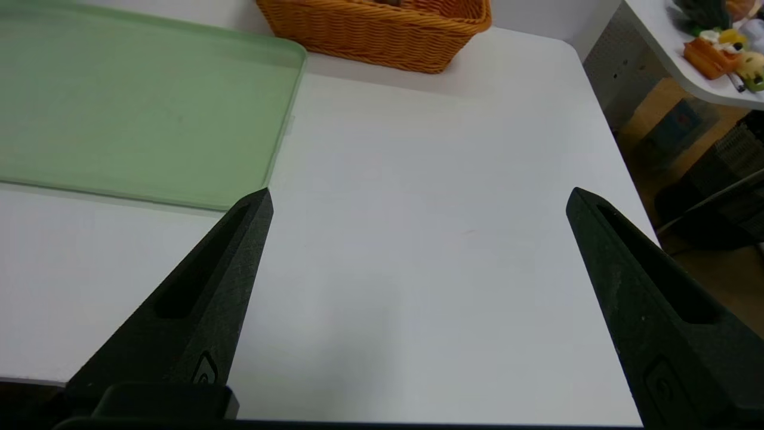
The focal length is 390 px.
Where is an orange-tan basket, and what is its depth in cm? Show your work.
Position in the image: (409, 37)
Edge pixels: (278, 36), (471, 36)
Apparent span = 471 − 278 = 193 px
Actual span ≈ 23.8 cm
Distance = focal length × actual span ÷ apparent span = 390 × 23.8 ÷ 193 = 48.1 cm
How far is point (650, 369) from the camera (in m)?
0.077
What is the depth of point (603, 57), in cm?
94.5
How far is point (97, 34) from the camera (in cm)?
44.7
